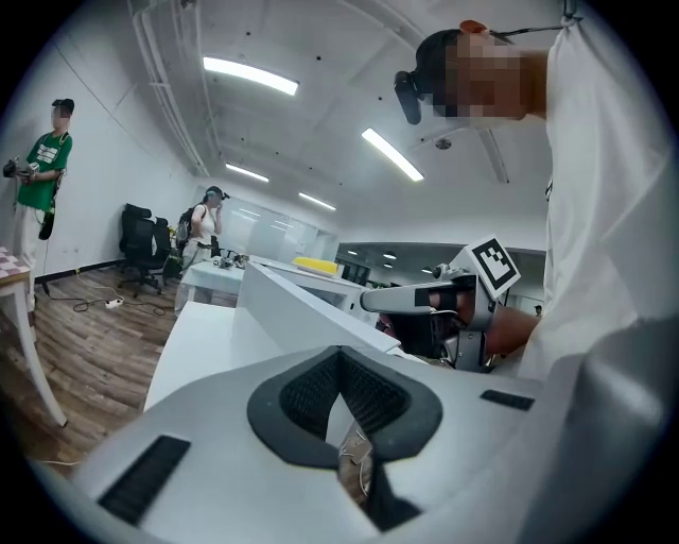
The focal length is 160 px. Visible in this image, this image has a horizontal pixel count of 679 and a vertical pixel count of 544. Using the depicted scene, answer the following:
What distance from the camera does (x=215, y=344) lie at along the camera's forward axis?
36.9cm

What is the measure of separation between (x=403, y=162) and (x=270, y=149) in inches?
151.11

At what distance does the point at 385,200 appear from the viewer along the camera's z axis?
438.6cm

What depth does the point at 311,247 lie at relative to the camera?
19.047ft

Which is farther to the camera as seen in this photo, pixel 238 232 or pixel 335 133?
pixel 238 232

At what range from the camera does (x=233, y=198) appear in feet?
14.598

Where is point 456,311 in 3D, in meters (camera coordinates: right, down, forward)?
(0.135, 0.049, 0.155)

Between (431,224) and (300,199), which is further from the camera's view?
(300,199)

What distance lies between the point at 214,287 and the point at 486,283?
1485 millimetres

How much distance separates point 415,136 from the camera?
218.3cm

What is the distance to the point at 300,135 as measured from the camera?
3035 millimetres

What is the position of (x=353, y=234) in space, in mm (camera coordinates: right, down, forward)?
(545, -1203, 5450)

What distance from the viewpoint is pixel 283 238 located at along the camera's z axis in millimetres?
5324

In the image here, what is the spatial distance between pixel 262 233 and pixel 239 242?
2.684 feet

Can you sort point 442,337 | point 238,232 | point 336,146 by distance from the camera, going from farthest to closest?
point 238,232, point 336,146, point 442,337

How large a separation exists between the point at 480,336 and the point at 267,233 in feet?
18.592

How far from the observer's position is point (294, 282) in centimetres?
41.9

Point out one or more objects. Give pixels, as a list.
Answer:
- door (301, 309)
